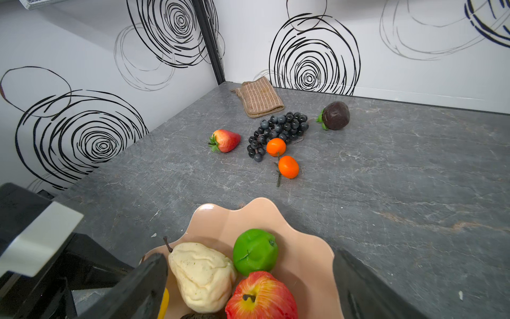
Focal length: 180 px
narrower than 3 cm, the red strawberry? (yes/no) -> no
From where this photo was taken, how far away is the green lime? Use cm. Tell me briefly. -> About 21 cm from the camera.
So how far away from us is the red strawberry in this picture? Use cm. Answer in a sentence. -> That's 43 cm.
